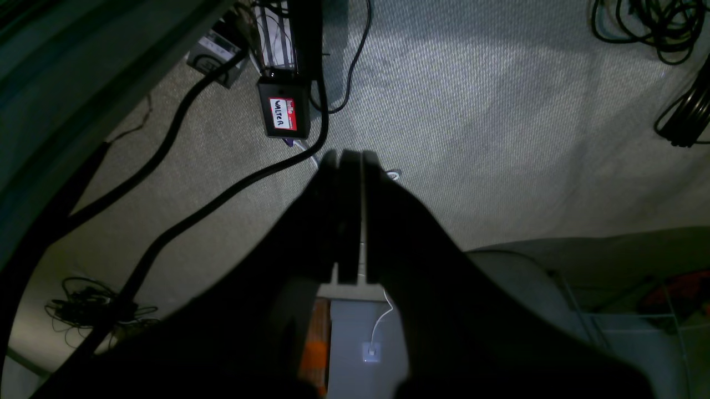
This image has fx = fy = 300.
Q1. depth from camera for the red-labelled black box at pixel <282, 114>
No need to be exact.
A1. Roughly 0.63 m

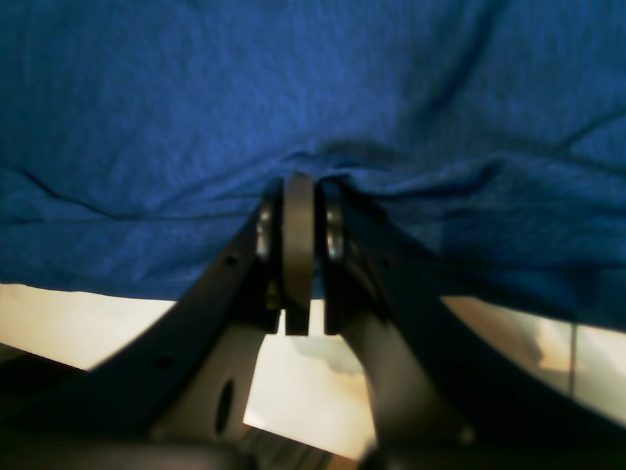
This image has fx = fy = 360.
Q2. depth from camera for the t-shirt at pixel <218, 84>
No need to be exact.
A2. Roughly 0.19 m

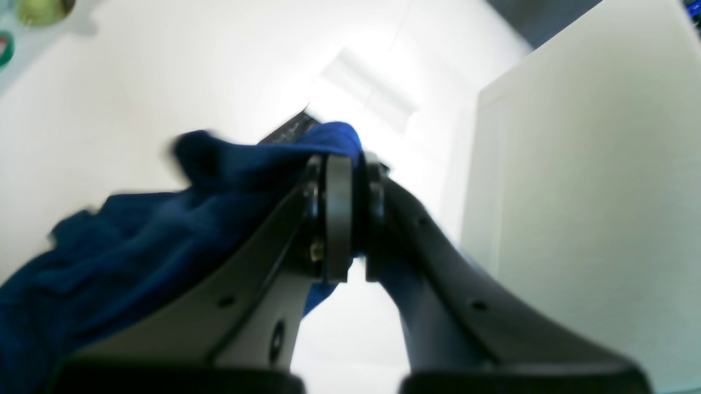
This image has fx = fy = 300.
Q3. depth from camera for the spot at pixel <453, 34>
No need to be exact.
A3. Roughly 0.98 m

